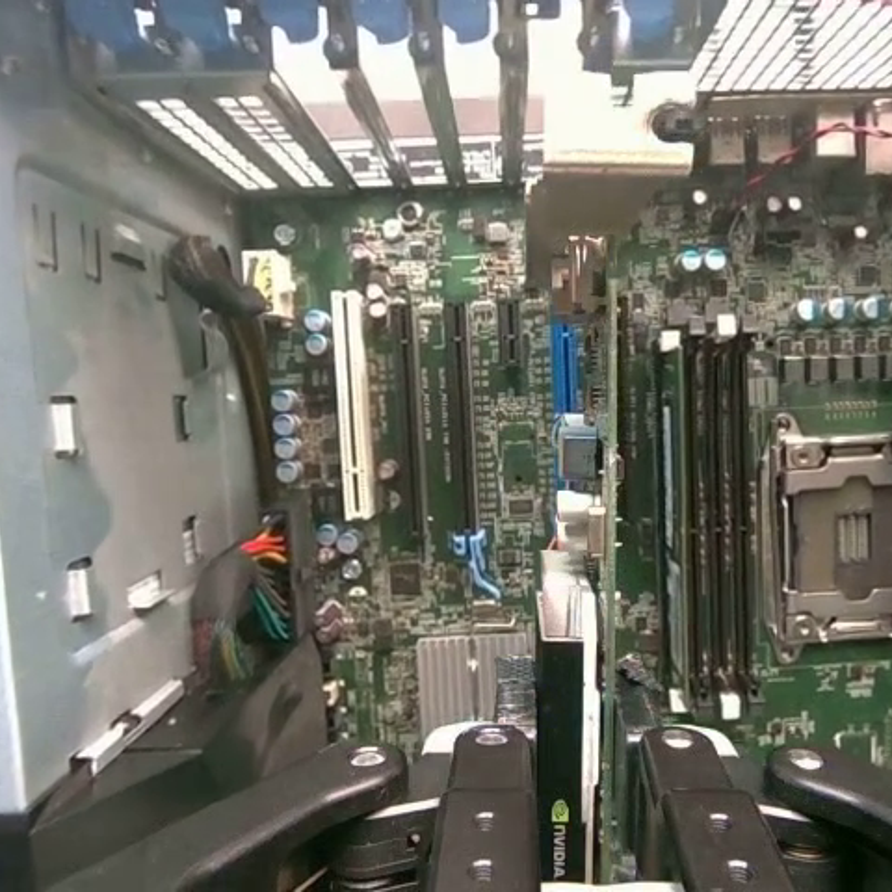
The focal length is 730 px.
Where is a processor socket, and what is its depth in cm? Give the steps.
Pixel: (855, 549)
Endpoints: (850, 438), (858, 640)
Size in pixels = sqrt((858 - 850)**2 + (640 - 438)**2) = 202 px
True size ~ 8.3 cm
Distance from the camera = focal length * true size / size in pixels = 730 * 8.3 / 202 = 30.0 cm
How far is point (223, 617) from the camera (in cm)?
22.3
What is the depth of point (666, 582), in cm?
29.4
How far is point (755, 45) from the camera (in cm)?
21.4
